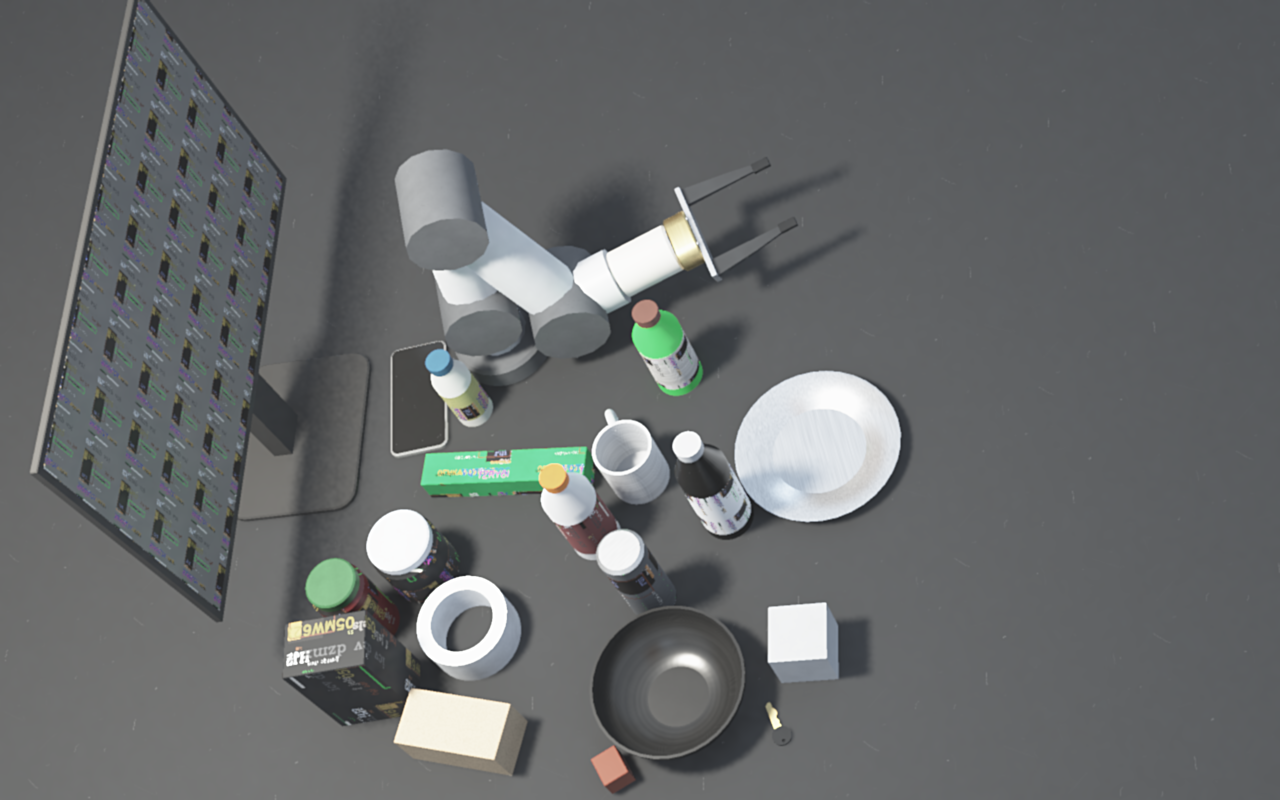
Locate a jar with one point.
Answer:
(412, 554)

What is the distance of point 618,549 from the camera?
1991 mm

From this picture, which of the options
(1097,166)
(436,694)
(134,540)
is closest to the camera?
(134,540)

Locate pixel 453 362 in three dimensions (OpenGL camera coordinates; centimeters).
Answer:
(-21.8, 4.4, -220.1)

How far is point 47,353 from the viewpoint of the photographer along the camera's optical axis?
2546 millimetres

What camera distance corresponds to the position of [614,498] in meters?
2.179

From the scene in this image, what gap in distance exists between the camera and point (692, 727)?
200.9 centimetres

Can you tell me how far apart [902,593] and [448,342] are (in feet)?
1.998

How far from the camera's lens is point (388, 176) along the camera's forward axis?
99.28 inches

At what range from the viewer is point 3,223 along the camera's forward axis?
269.2 cm

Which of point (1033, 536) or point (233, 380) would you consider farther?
point (233, 380)

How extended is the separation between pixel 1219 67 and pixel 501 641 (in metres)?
1.075

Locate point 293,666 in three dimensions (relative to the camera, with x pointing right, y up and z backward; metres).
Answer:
(-0.370, -0.285, -2.013)

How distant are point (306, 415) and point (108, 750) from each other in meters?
0.466

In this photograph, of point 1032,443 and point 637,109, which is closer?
point 1032,443

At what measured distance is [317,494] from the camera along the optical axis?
2.292 m

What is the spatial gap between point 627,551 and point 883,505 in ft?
0.980

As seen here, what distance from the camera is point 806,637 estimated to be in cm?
195.9
